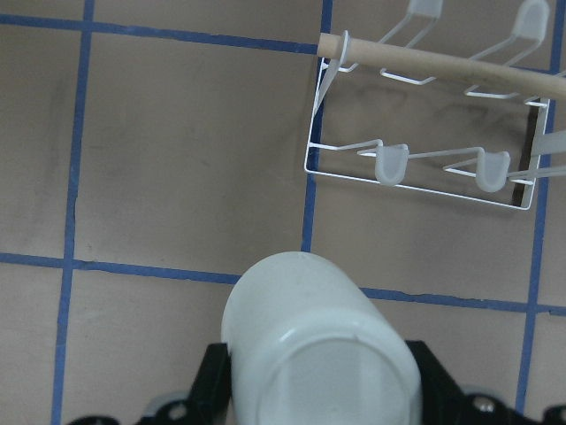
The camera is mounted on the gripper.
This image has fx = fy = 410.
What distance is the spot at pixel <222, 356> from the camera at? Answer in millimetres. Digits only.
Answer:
142
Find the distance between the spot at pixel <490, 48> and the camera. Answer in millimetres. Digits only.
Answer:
409
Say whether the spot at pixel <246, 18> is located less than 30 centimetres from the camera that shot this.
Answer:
no
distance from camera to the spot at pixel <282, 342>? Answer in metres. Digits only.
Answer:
0.117
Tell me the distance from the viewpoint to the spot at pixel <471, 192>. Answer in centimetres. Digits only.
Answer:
41.4
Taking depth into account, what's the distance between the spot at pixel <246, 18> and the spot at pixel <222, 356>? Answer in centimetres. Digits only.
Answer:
36.0
